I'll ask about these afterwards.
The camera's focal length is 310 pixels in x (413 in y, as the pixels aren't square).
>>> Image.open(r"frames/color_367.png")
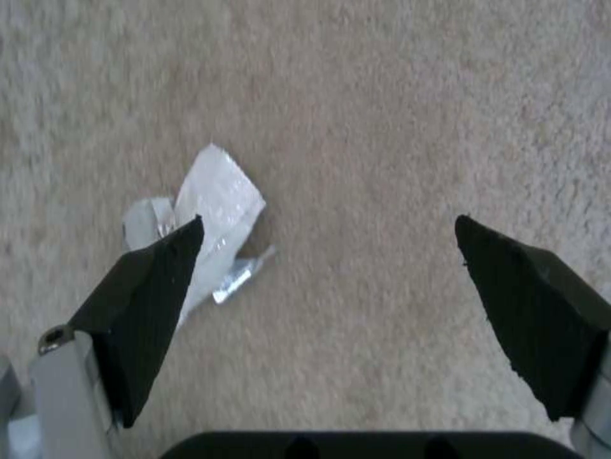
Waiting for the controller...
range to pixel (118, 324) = 2.8 inches
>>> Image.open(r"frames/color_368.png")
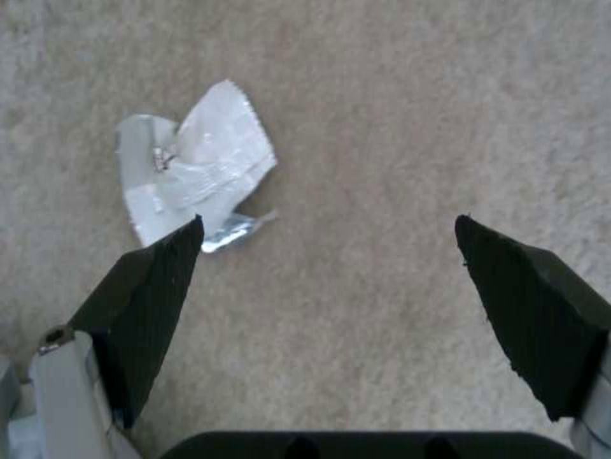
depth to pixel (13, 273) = 7.3 inches
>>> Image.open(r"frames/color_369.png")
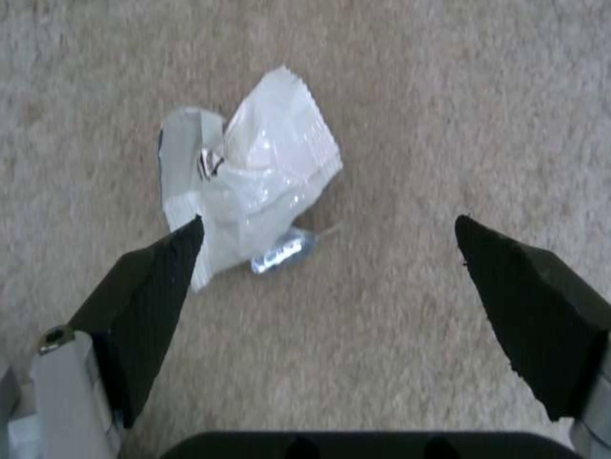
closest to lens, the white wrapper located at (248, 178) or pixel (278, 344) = the white wrapper located at (248, 178)
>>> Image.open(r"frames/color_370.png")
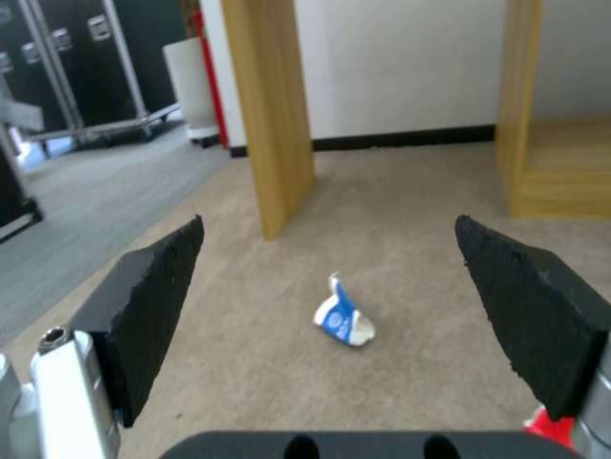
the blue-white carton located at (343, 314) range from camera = 23.7 inches
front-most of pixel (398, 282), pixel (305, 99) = pixel (398, 282)
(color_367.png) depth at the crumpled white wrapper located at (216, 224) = 7.2 inches
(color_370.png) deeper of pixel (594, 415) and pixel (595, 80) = pixel (595, 80)
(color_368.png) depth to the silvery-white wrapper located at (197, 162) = 6.5 inches
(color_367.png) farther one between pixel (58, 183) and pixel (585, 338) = pixel (58, 183)
